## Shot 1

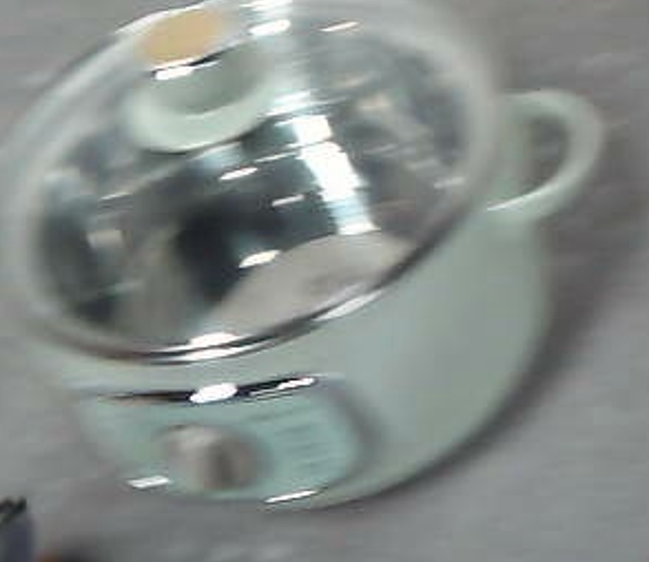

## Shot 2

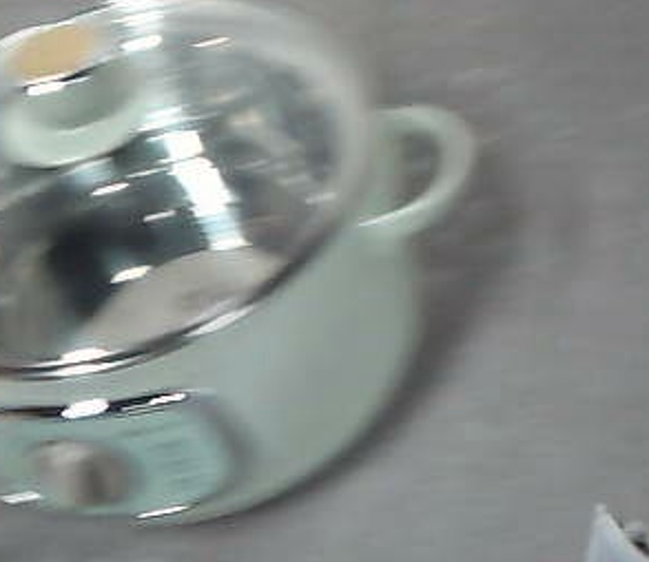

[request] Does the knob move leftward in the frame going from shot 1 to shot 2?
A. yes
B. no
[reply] A. yes
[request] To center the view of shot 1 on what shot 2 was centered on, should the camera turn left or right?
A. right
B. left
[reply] A. right
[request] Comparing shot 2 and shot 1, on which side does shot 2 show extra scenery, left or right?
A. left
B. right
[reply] B. right
